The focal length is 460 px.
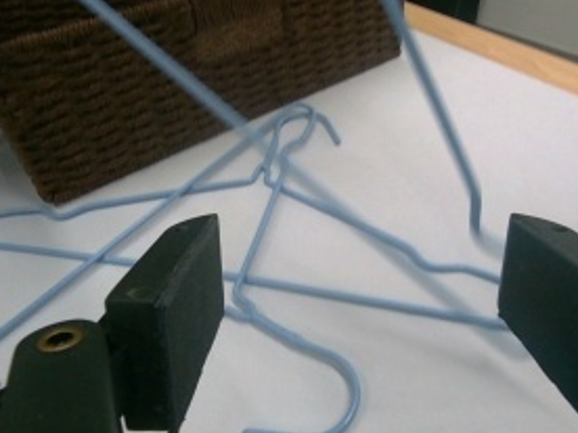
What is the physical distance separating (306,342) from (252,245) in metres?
0.08

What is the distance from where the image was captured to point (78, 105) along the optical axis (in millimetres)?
328

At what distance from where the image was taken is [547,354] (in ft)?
0.27

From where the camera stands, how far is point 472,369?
23.0 centimetres

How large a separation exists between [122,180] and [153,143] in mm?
39

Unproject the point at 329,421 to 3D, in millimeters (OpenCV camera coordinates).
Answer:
(20, 101, 220)

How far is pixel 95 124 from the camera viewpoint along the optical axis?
34.1 cm

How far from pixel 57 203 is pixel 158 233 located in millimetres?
91

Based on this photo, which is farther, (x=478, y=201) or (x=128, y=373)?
(x=478, y=201)

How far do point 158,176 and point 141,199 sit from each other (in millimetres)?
29

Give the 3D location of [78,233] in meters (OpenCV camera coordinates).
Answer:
(-0.151, 0.012, 0.336)

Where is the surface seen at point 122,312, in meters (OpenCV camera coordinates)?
(-0.025, 0.014, 0.069)

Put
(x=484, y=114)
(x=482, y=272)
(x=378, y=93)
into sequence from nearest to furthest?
(x=482, y=272) < (x=484, y=114) < (x=378, y=93)

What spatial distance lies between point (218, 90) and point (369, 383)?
0.26 meters

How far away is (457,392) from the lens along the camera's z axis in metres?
0.22

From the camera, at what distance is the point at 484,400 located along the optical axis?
21.8 centimetres

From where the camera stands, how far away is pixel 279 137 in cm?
39.8

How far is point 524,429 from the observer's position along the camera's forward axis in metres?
0.21

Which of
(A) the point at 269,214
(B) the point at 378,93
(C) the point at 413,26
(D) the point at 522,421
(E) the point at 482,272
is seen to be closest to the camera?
(D) the point at 522,421

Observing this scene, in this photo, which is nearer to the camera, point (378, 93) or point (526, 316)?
point (526, 316)

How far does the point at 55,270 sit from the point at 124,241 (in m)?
0.05

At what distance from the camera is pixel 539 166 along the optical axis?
0.34 meters

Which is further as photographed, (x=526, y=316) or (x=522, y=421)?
(x=522, y=421)
